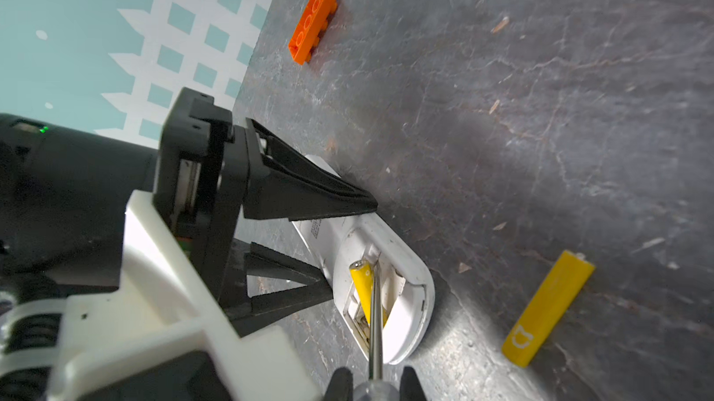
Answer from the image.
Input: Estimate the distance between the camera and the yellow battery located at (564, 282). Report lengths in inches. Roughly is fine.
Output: Close to 4 in.
